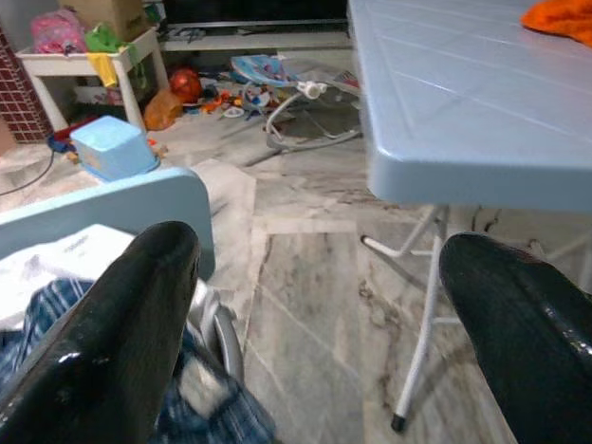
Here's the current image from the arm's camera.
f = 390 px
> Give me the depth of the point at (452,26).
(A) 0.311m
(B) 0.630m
(B) 0.630m
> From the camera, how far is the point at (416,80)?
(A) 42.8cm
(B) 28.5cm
(A) 42.8cm
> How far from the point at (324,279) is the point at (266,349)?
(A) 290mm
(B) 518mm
(A) 290mm
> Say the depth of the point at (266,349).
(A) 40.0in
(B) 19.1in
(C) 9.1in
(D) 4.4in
(A) 40.0in
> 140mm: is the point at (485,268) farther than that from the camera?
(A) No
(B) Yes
(A) No
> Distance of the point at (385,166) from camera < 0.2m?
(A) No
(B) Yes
(A) No
